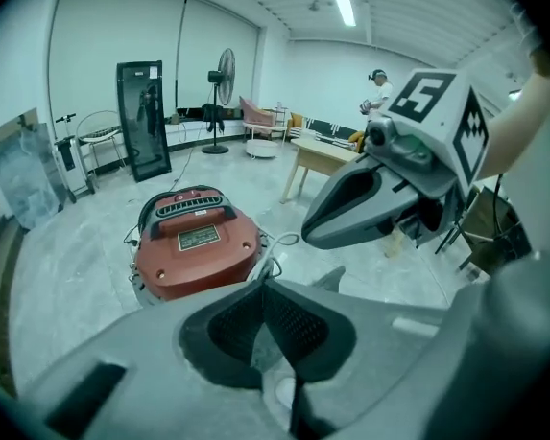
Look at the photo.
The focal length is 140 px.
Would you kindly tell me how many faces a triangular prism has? A triangular prism has five faces: two triangles and three quadrilaterals.
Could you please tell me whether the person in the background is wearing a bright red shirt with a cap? The person's shirt is actually white rather than bright red, and they do have something dark on their head.
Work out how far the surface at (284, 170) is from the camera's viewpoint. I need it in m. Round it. 1.7 metres
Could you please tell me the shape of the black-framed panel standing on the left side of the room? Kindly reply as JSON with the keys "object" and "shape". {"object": "black-framed panel", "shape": "tall rectangle"}
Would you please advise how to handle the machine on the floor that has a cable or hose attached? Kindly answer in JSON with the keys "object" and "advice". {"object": "machine on the floor", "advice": "Keep clear of the attached cable or hose, hold the body firmly, and avoid tipping it or pulling on the cable or hose."}
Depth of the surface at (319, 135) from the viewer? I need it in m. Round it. 2.8 metres
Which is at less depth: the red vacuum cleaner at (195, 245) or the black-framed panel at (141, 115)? the red vacuum cleaner
